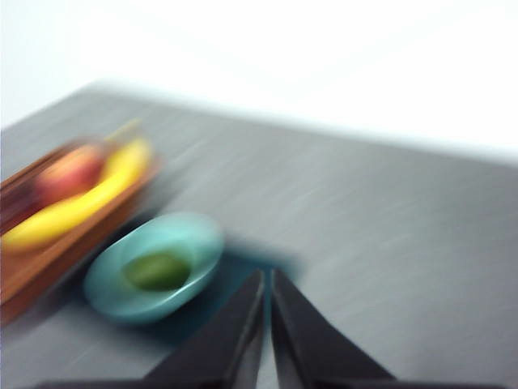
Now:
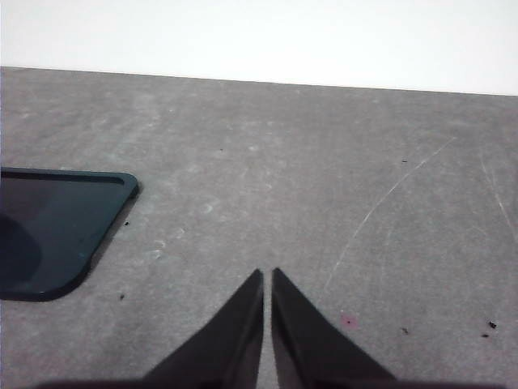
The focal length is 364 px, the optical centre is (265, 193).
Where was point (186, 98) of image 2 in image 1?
[341, 160]
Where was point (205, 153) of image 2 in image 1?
[356, 239]
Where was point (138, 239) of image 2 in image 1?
hidden
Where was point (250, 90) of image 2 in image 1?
[403, 154]
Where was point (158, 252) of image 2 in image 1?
hidden
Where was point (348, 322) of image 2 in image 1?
out of view
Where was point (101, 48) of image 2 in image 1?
[273, 99]
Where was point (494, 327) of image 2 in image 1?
out of view
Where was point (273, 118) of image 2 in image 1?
[423, 200]
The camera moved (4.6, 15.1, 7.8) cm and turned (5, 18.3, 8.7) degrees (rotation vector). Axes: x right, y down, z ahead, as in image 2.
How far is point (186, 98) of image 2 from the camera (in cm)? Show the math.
In image 1: (341, 160)
Lens distortion: small
Corrected for the turn = (341, 160) rotated by (-5, -18.3, -8.7) degrees = (220, 190)
Parallax in y = 190 - 98 = 92 px
Pixels from centre = 190 - 193 = -3 px
Depth = (focal length * move down - pixels from centre * move ahead) / parallax = (364 * 15.1 - (-3) * 7.8) / 92 = (5496.4 - (-23.4)) / 92 = 5519.8 / 92 = 60.0 cm
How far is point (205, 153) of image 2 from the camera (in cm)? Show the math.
In image 1: (356, 239)
Lens distortion: small
Corrected for the turn = (356, 239) rotated by (-5, -18.3, -8.7) degrees = (247, 265)
Parallax in y = 265 - 153 = 112 px
Pixels from centre = 265 - 193 = 72 px
Depth = (focal length * move down - pixels from centre * move ahead) / parallax = (364 * 15.1 - 72 * 7.8) / 112 = (5496.4 - 561.6) / 112 = 4934.8 / 112 = 44.1 cm
